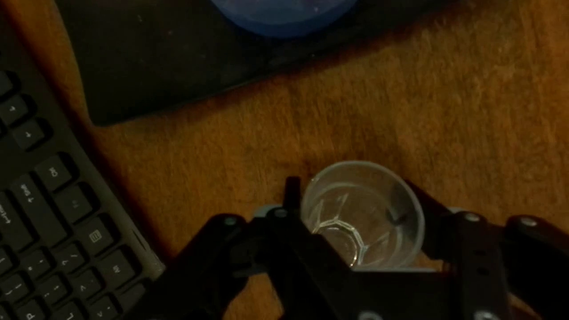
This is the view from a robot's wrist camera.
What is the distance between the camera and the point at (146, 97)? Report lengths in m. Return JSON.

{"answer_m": 0.192}

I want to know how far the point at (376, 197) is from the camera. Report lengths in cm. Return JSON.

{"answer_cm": 17.7}

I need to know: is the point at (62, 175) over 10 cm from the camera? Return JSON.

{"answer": true}

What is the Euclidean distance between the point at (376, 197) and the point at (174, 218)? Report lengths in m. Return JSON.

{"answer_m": 0.130}

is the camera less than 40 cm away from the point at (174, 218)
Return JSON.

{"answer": true}

